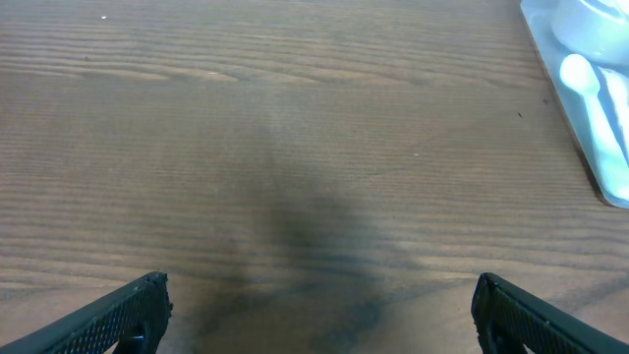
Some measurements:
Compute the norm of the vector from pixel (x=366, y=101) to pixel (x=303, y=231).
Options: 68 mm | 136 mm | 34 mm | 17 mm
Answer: 136 mm
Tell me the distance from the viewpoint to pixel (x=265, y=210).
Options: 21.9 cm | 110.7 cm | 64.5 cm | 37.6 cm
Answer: 21.9 cm
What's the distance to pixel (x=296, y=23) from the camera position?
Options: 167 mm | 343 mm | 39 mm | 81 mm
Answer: 343 mm
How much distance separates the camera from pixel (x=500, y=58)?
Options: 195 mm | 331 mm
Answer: 331 mm
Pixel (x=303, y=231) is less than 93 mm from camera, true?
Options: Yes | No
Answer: No
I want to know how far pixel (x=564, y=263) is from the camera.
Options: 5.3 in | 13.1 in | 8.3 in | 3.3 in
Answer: 8.3 in
